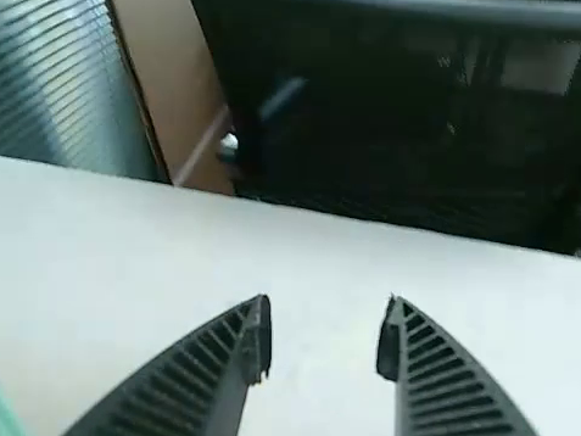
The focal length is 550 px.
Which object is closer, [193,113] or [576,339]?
[576,339]

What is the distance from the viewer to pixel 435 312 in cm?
40.8

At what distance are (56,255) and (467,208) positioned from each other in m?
0.444

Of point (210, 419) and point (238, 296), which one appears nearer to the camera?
point (210, 419)

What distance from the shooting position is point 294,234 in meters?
0.477

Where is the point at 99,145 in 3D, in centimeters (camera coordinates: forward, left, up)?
(122.2, 42.0, 15.9)

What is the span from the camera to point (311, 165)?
68.7 centimetres

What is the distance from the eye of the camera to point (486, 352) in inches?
14.97

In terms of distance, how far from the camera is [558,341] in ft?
1.265

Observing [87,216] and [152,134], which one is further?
[152,134]

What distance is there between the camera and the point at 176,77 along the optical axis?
4.309 feet

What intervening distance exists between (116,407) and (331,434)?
0.267m

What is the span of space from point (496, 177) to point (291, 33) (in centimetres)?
27.7

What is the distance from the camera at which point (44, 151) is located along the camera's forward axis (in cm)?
106.4

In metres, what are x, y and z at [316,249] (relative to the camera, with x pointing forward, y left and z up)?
(0.462, -0.022, -0.026)

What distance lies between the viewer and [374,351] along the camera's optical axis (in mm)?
381

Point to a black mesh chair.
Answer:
(437, 90)

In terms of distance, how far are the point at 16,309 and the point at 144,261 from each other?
0.098 m
